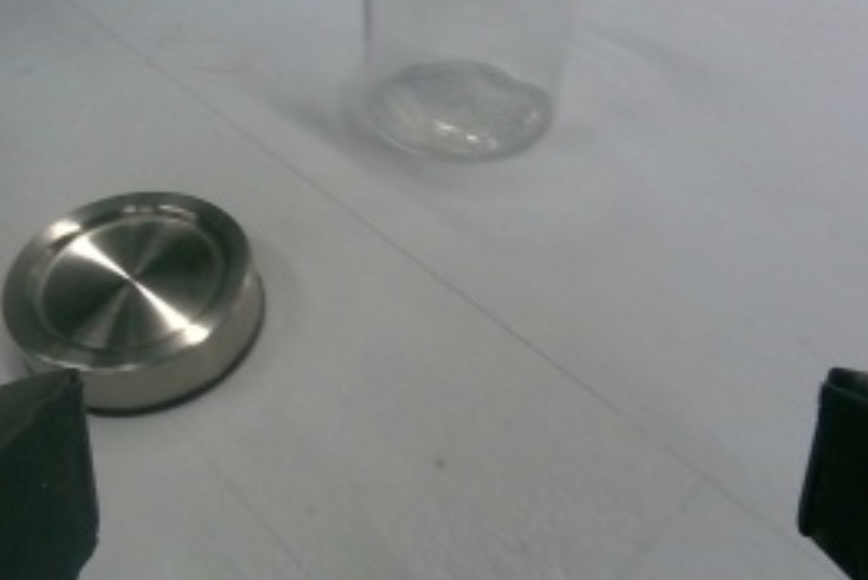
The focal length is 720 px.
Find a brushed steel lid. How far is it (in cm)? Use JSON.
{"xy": [134, 290], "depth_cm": 20.5}
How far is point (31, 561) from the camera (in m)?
0.073
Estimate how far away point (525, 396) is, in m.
0.203
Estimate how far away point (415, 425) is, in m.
0.198
